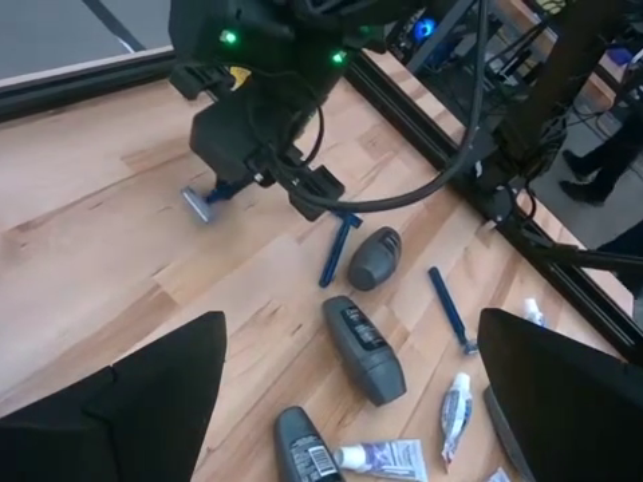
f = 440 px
Q: How far is pixel (480, 238) from where the picture was taken? Answer in centimeters.
A: about 65 centimeters
Q: Which has the lower depth value, pixel (161, 383) or pixel (361, 307)?
A: pixel (161, 383)
Q: Please tell me the depth of pixel (240, 123) as seen from the camera. Answer in centimeters.
A: about 34 centimeters
